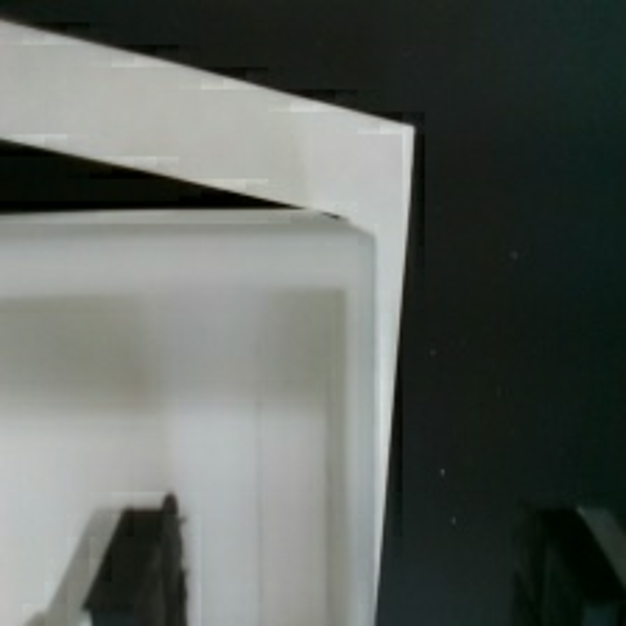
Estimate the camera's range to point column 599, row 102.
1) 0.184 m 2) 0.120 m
1)
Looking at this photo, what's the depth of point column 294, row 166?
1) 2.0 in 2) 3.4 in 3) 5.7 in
3)
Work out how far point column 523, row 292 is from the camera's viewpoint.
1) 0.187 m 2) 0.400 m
1)
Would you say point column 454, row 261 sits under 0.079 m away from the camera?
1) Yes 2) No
2)
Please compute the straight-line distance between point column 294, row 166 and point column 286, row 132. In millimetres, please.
7 mm
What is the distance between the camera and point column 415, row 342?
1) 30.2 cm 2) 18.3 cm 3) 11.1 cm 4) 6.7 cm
2)
